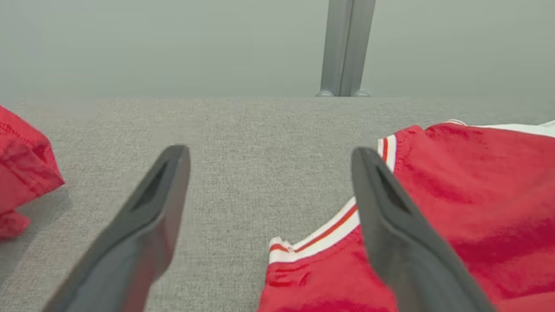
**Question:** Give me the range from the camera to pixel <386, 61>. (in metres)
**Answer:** 0.745 m

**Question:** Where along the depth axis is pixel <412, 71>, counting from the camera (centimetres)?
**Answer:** 76.1 cm

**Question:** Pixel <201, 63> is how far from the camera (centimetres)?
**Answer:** 71.6 cm

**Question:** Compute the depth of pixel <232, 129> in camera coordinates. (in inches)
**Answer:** 14.6 in

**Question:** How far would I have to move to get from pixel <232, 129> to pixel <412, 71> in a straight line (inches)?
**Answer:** 19.9 in

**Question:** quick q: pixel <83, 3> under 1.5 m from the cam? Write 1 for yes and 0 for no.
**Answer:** 1

